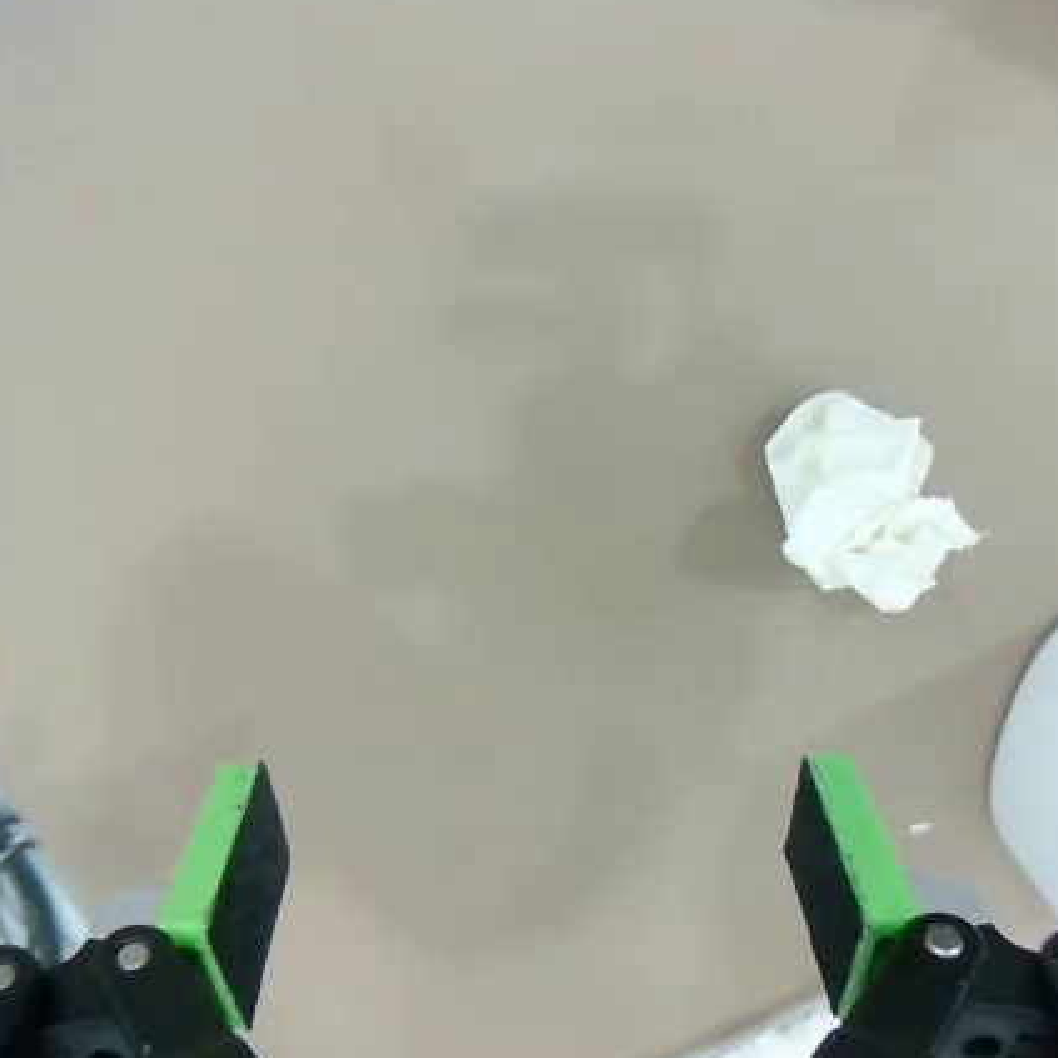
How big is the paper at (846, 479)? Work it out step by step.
Actual size ≈ 8.0 cm
Edge pixels: (806, 401), (911, 603)
Size in the image = √((911 − 806)² + (603 − 401)²) = 228 px
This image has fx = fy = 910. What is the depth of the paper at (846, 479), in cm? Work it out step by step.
Distance from the camera = focal length × actual size ÷ size in the image = 910 × 8.0 ÷ 228 = 31.9 cm
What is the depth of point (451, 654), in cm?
33.3
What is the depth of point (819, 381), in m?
0.313
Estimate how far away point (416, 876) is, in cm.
35.6
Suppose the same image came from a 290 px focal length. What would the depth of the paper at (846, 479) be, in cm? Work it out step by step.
Distance from the camera = focal length × actual size ÷ size in the image = 290 × 8.0 ÷ 228 = 10.2 cm
